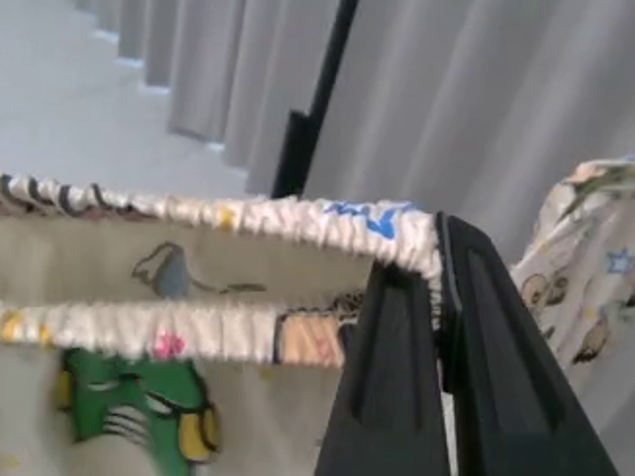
The spot at (x=286, y=14) appears at a camera distance of 5.3 feet.
Between the spot at (x=133, y=35) and the spot at (x=84, y=158), the object deeper in the scene is the spot at (x=133, y=35).
The spot at (x=439, y=181) appears at a camera distance of 4.8 feet.
The distance from the camera to the spot at (x=272, y=121) is 5.9 feet.
The estimated depth of the spot at (x=257, y=102) from the camera is 6.1 feet.
Going straight from the spot at (x=536, y=78) to the spot at (x=133, y=35) covers 5.4 feet.
The 3D distance between the spot at (x=84, y=158) and the spot at (x=439, y=181) comes to 3.5 feet.
The range from the camera to the spot at (x=536, y=78) is 3.9 feet.
